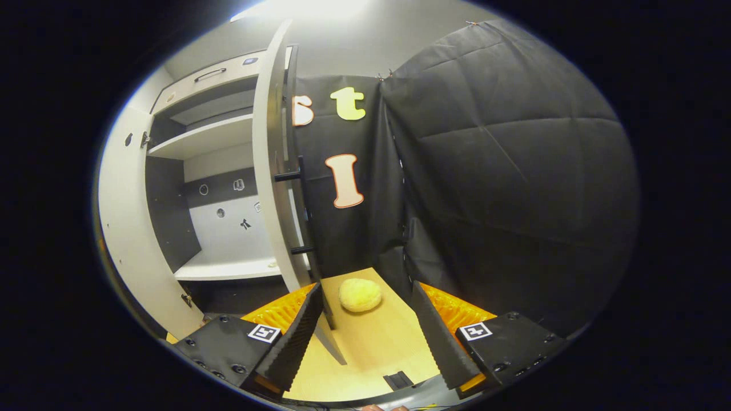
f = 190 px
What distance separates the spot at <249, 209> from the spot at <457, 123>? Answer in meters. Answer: 0.812 m
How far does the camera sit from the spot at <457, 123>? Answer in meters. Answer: 0.537 m
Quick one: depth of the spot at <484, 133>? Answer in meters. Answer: 0.449 m
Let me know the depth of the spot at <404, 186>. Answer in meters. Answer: 1.042 m
